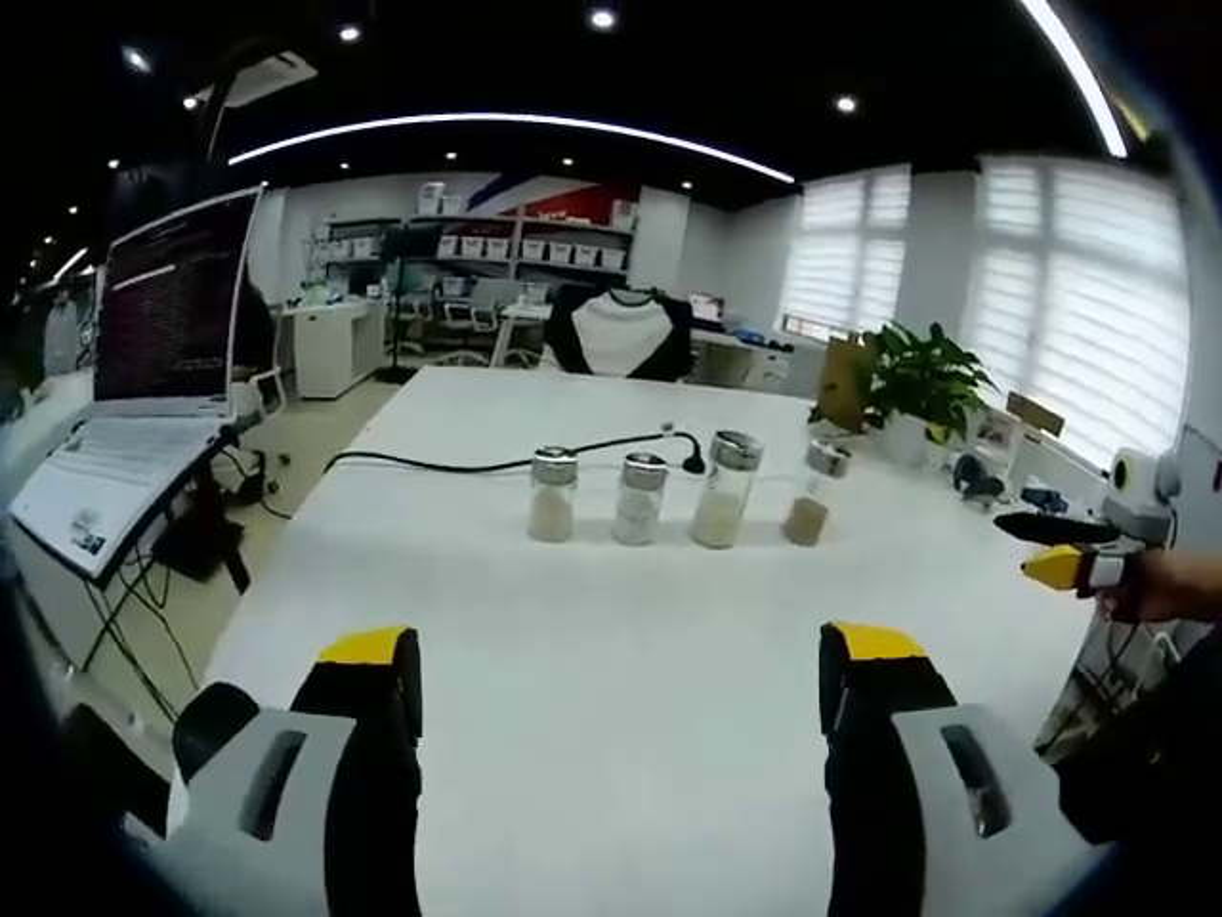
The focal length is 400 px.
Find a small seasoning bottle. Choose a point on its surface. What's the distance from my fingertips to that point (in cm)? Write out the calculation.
Where the fingertips would meet: at (616, 610), depth ≈ 12.4 cm
Small seasoning bottle: at (554, 469), depth ≈ 37.3 cm
Forward = object depth - fingertip depth = 37.3 - 12.4 = 24.9 cm
Right of the fingertips ≈ -6.3 cm
Down from the fingertips ≈ -3.8 cm
Distance = sqrt(forward^2 + right^2 + down^2) = sqrt(24.9^2 + (-6.3)^2 + (-3.8)^2) = 26.0 cm
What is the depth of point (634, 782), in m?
0.184
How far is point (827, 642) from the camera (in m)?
0.092
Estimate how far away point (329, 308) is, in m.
2.389
